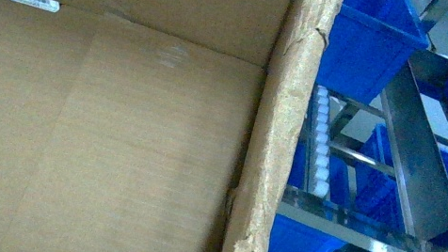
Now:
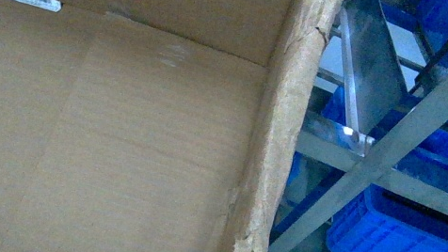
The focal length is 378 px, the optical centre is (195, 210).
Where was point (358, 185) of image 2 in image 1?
out of view
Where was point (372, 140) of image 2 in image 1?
[432, 245]
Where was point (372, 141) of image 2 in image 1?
[432, 245]
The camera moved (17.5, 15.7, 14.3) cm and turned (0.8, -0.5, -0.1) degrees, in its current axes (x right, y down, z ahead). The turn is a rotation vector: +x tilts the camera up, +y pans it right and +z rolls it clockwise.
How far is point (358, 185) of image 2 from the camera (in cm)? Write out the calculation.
In image 1: out of view, so can't triangulate
Estimated depth ~ 51.3 cm
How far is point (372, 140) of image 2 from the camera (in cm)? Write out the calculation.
In image 1: (432, 245)
Lens distortion: small
Without the rotation = (432, 245) rotated by (-0.8, 0.5, 0.1) degrees = (437, 251)
Parallax in y = 251 - 140 = 111 px
Pixels from centre = 251 - 210 = 41 px
Depth = (focal length * move down - pixels from centre * move ahead) / parallax = (378 * 15.7 - 41 * 14.3) / 111 = (5934.6 - 586.3) / 111 = 5348.3 / 111 = 48.2 cm
